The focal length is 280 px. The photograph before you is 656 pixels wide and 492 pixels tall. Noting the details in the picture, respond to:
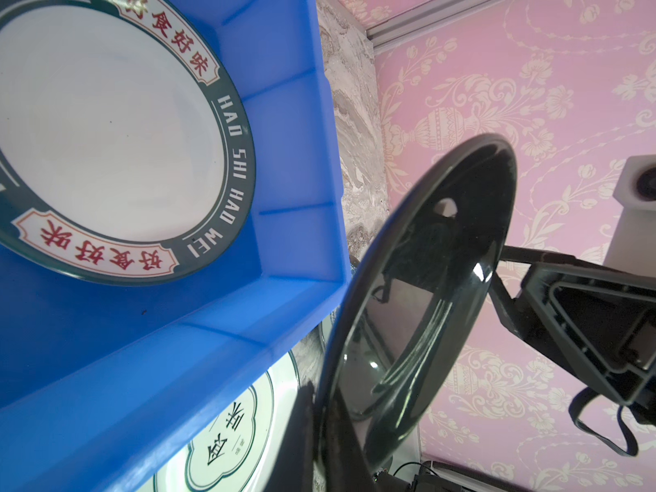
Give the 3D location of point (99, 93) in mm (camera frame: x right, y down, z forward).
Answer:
(-134, -84, 156)

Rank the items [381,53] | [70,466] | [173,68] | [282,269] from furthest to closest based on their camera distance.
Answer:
[381,53] > [282,269] > [173,68] > [70,466]

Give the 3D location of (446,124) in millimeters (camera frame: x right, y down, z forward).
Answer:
(250, -242, 587)

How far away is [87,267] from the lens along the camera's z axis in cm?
14.1

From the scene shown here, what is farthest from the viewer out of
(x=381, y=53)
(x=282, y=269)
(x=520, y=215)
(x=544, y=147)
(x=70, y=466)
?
(x=381, y=53)

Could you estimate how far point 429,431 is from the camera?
0.77 m

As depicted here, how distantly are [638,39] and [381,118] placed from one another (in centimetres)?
41.7

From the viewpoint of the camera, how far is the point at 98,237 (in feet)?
0.50

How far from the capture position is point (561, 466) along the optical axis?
2.066 feet

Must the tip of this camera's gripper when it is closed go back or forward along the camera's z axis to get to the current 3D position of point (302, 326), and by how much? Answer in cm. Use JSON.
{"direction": "forward", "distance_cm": 8.5}

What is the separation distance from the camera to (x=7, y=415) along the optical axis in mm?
125

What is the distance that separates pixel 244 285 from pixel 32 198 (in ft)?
0.50

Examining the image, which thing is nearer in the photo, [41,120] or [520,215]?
[41,120]

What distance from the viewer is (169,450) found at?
104 mm

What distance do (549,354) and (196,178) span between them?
0.28 metres

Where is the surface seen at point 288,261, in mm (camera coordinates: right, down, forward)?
(-38, 13, 258)

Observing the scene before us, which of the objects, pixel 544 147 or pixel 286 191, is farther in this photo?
pixel 544 147

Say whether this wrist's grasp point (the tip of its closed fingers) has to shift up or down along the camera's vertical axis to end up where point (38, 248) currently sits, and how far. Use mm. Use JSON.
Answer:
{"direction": "up", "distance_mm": 48}

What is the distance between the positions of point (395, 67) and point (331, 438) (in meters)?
0.70

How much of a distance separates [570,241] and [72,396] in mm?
711

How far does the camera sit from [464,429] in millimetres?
722

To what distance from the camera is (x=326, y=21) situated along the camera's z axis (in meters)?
0.41

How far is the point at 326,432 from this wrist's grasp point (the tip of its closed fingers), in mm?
23

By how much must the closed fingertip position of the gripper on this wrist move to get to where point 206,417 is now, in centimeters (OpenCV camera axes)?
(-4.9, 2.0, 2.4)

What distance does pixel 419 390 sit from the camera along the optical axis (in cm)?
16.8

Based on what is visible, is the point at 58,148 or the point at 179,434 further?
the point at 58,148

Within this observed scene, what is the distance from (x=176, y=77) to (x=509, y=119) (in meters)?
0.58
